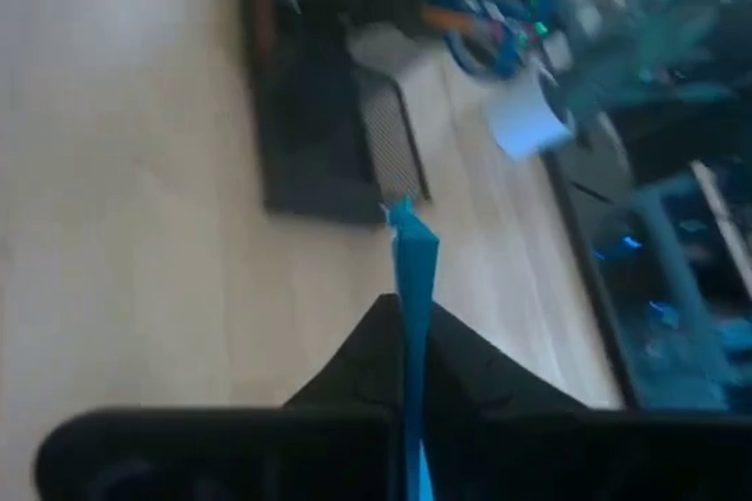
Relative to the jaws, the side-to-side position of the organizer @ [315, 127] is 46 millimeters left.
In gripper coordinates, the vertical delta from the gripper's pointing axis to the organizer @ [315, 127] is 24 millimeters up.
